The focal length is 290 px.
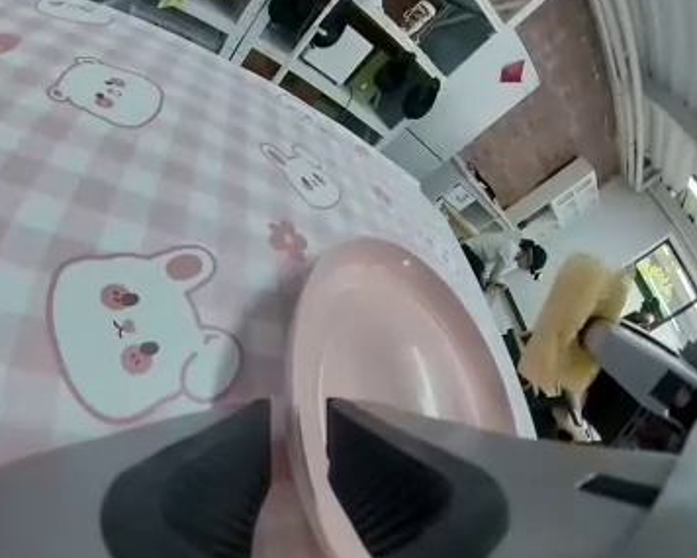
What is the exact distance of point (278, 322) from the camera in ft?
0.531

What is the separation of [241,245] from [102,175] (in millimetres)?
89

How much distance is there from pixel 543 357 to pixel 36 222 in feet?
0.944

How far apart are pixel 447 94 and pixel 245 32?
1129mm

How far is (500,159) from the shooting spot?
2.841m

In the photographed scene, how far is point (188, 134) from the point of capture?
0.178m

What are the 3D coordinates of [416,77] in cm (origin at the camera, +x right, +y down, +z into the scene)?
(37.8, -100.6, 131.4)

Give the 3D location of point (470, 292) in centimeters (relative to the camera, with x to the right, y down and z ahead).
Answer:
(19.0, 2.3, 45.6)

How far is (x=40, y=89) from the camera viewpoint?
3.82 inches

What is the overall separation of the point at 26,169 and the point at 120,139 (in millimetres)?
61

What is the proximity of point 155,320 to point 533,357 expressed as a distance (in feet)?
0.727

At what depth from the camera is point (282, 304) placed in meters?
0.170

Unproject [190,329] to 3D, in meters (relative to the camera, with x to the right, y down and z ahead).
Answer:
(-0.070, 0.024, 0.121)

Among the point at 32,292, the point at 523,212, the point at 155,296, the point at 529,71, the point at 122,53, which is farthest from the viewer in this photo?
the point at 523,212

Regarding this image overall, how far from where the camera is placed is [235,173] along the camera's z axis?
0.195 metres

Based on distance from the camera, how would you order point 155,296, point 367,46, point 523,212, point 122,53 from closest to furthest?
point 155,296
point 122,53
point 367,46
point 523,212

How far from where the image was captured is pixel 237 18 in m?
0.965

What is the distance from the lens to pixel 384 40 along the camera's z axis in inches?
50.50

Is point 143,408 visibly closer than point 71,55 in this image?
Yes

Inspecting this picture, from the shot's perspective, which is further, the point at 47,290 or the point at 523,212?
the point at 523,212

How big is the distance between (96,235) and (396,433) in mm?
145

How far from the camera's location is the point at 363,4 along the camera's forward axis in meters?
0.972

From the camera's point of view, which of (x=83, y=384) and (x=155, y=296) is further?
(x=155, y=296)
